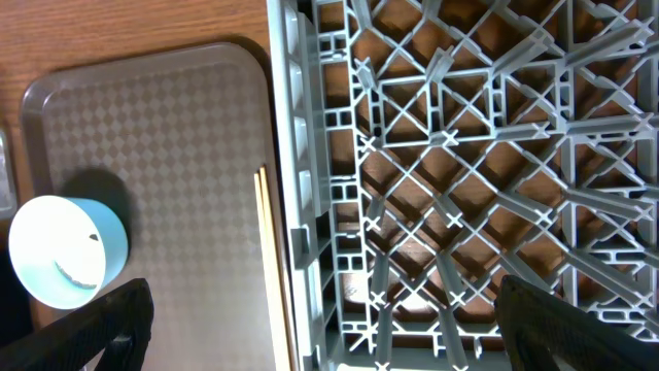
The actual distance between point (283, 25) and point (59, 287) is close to 38 cm.
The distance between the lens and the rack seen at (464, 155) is 29 cm.
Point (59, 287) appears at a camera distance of 37 cm.
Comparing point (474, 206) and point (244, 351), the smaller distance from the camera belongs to point (474, 206).
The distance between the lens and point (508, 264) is 28 cm.
